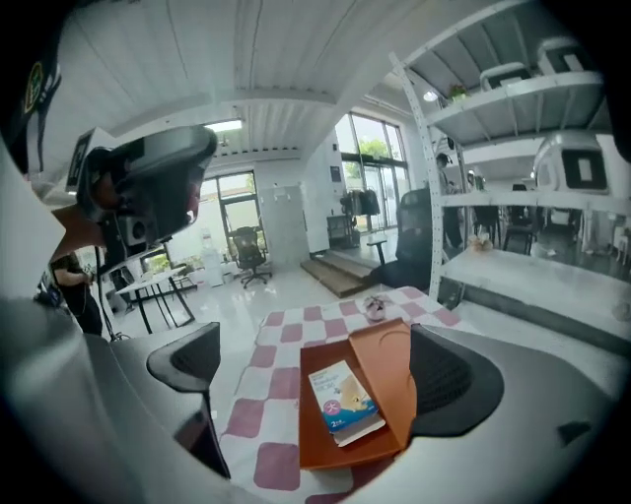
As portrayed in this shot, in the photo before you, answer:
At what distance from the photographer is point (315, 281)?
4.757 feet

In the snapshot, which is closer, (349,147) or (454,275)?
(454,275)

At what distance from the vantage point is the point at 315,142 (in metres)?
1.49

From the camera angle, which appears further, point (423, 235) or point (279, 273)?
point (279, 273)

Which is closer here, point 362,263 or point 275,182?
point 362,263

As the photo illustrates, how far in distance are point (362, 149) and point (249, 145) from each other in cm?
167.9

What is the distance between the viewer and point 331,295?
116.0 centimetres

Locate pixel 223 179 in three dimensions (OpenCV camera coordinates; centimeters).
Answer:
(-123.0, -95.5, 169.8)

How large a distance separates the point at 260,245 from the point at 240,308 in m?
0.95

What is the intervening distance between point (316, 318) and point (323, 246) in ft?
5.18

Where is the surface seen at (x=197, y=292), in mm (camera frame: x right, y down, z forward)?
(-1568, 560, 1649)

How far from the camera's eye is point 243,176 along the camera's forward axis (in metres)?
1.76

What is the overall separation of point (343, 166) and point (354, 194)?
17.96 inches

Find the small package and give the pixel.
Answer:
(345, 401)

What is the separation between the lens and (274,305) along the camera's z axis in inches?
45.37

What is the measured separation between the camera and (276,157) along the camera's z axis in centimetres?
170.7

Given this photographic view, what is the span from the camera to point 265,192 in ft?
5.76

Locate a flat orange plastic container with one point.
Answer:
(313, 444)

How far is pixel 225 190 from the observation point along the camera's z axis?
173.4cm
